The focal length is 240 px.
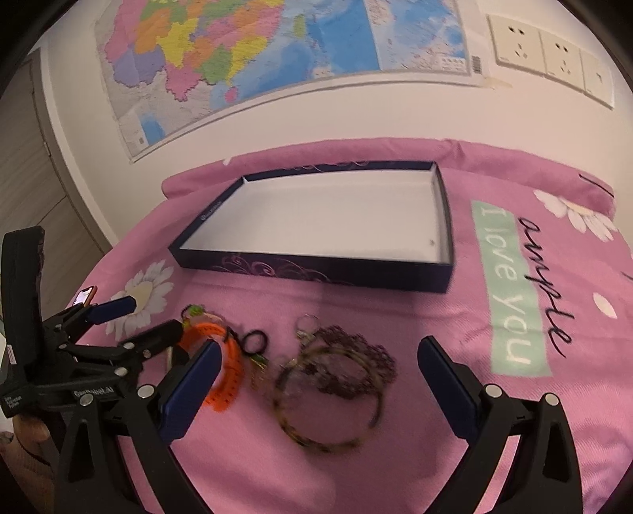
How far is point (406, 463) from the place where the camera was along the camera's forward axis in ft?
0.307

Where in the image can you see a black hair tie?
(253, 342)

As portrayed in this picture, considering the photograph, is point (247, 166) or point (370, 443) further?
point (247, 166)

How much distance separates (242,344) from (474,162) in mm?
377

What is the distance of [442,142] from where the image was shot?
0.289 metres

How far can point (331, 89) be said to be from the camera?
0.301 metres

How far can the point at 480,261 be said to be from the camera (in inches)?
6.93

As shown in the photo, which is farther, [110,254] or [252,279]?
[110,254]

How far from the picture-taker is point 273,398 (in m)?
0.124

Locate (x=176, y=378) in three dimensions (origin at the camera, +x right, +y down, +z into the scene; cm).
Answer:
(-5.1, 3.8, 7.1)

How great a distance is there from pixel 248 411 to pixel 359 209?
0.739 ft

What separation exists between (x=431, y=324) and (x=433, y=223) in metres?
0.118

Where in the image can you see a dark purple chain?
(370, 351)

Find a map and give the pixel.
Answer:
(276, 51)

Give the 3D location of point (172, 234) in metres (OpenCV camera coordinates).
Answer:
(-0.240, -0.065, 0.344)

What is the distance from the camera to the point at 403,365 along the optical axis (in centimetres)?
13.6

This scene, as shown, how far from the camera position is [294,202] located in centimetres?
30.7

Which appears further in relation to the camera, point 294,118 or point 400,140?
point 294,118

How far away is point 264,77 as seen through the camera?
30.9 centimetres

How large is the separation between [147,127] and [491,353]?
0.804 m

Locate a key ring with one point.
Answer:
(306, 324)

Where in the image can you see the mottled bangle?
(328, 399)
